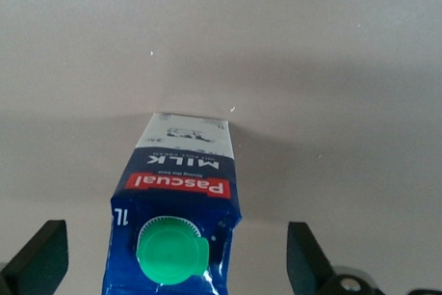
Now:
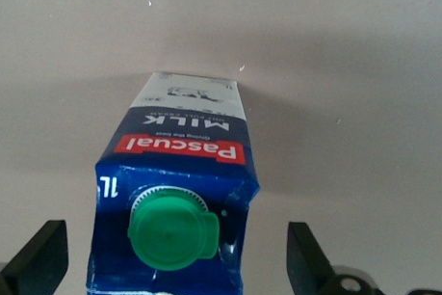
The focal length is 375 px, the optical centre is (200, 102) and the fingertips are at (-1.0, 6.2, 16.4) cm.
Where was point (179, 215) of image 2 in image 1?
[177, 239]
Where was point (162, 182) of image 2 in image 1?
[163, 213]
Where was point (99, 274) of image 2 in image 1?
[112, 288]
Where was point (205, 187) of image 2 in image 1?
[198, 217]
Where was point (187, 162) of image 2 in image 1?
[183, 196]
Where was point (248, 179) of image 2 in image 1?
[233, 211]
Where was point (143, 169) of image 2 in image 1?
[148, 202]
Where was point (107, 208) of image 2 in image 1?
[119, 234]
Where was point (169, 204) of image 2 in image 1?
[169, 231]
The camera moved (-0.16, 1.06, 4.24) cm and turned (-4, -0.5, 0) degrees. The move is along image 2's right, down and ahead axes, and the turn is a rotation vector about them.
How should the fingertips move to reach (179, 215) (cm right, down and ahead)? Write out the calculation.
Same point in image 1: (177, 239)
Lens distortion: small
Corrected for the turn = (177, 239) rotated by (4, 0.5, 0) degrees = (181, 210)
Disparity in y = 210 − 215 = -5 px, too small to triangulate
Depth by eye ≈ 14.5 cm
Right of the camera = (x − centre x) × depth / focal length = (179 − 200) × 14.5 / 375 = -0.8 cm
Down from the camera = (y − centre y) × depth / focal length = (215 − 102) × 14.5 / 375 = 4.4 cm
Offset = (right, down, depth) − fingertips = (-0.8, 4.4, 14.5) − (-1.0, 6.2, 16.4) = (0.2, -1.8, -1.9) cm
If I closed now, would that point be between the fingertips? no
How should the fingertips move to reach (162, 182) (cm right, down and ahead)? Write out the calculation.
Same point in image 1: (163, 213)
Lens distortion: small
Corrected for the turn = (163, 213) rotated by (4, 0.5, 0) degrees = (167, 185)
Disparity in x = 167 − 162 = 5 px, too small to triangulate
Depth by eye ≈ 15.1 cm
Right of the camera = (x − centre x) × depth / focal length = (162 − 200) × 15.1 / 375 = -1.5 cm
Down from the camera = (y − centre y) × depth / focal length = (182 − 102) × 15.1 / 375 = 3.2 cm
Offset = (right, down, depth) − fingertips = (-1.5, 3.2, 15.1) − (-1.0, 6.2, 16.4) = (-0.5, -3.0, -1.3) cm
If I closed now, would that point be between the fingertips? no
